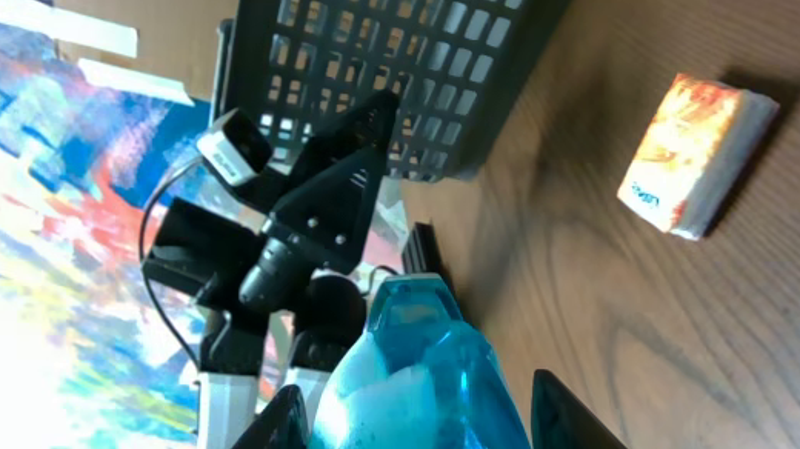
Measured across, the carton comes to five centimetres.
Between the carton and the basket, the one closer to the camera is the carton.
The longest measurement of the carton is around seven centimetres.
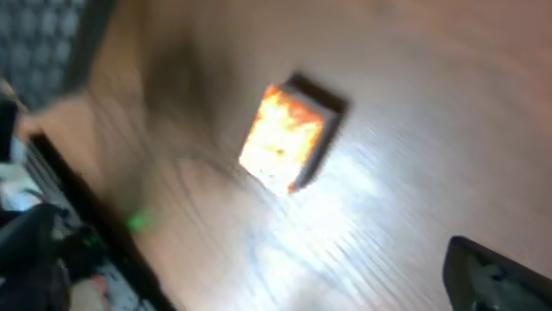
Measured across, the box comes to six centimetres.
The longest measurement of the box is around nine centimetres.
